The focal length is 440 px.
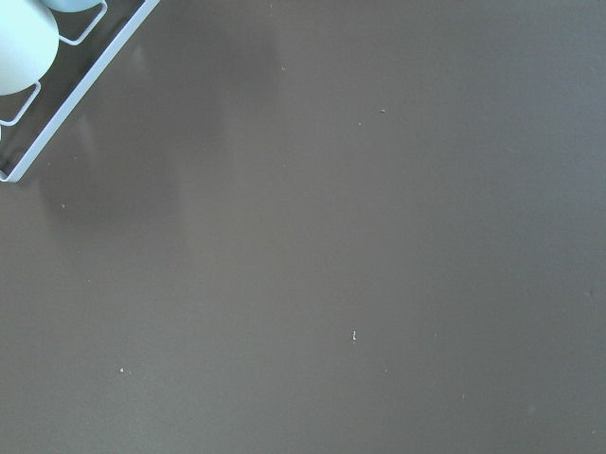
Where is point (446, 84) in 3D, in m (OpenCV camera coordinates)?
(0.122, -0.124, 0.375)

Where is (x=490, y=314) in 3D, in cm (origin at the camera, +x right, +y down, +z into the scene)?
(16.4, 7.5, 38.6)

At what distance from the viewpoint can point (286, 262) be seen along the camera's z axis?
0.390 meters

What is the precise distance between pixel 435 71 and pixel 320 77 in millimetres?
97

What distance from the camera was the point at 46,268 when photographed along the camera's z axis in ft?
1.307

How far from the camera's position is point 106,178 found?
39.2cm

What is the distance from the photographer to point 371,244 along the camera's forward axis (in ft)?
1.266

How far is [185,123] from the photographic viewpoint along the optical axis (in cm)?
38.6

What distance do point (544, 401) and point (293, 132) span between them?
32.6 cm

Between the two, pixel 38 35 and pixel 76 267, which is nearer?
pixel 38 35

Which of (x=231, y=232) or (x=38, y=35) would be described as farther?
(x=231, y=232)

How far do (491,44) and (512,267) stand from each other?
7.50 inches

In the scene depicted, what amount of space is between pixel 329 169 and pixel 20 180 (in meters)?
0.277

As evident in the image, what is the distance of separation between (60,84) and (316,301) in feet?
0.976

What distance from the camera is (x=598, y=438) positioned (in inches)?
15.32

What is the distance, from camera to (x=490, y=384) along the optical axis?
1.279 ft

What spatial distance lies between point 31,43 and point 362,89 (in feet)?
0.812

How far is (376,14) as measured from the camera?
375 millimetres

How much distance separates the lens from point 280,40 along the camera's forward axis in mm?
380

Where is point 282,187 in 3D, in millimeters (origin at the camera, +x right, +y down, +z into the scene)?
(-18, -37, 386)

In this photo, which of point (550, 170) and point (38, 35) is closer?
point (38, 35)
